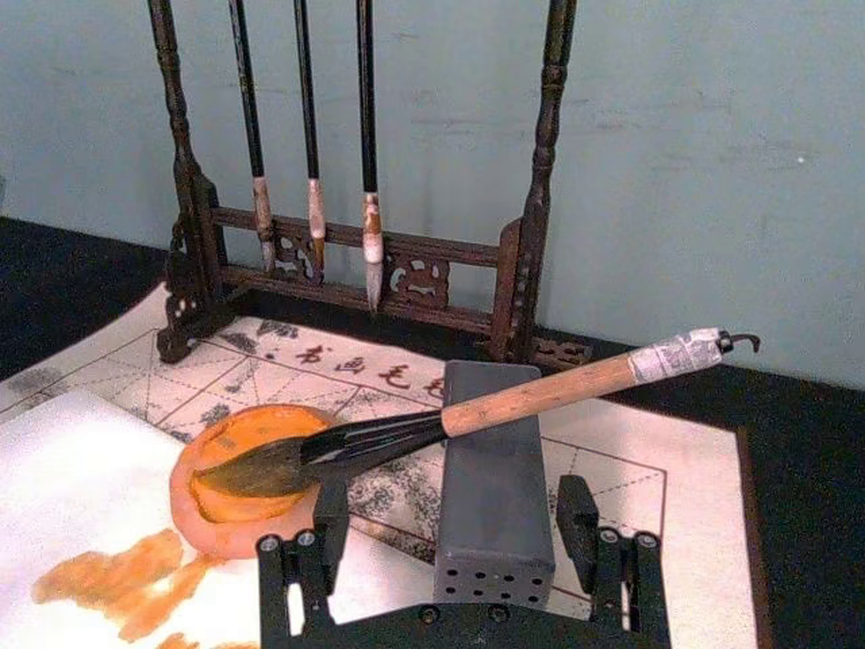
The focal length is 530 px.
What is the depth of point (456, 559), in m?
0.193
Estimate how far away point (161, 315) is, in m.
0.466
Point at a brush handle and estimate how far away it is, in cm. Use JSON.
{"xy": [695, 350], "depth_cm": 19.4}
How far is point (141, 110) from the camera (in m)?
0.536
